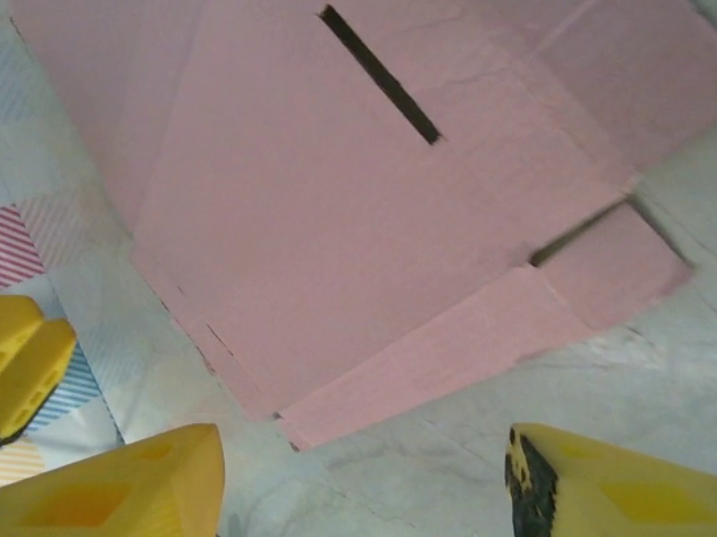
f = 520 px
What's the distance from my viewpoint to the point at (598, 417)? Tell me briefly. The distance between the lens and the point at (598, 417) is 0.160 meters.
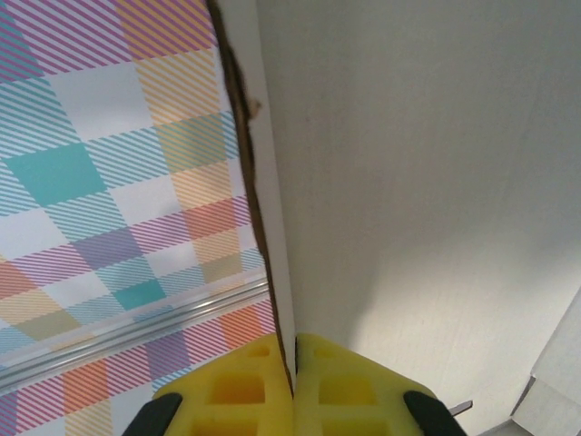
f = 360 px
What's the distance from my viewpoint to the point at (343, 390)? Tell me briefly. The distance between the lens and the point at (343, 390) is 0.072 meters.
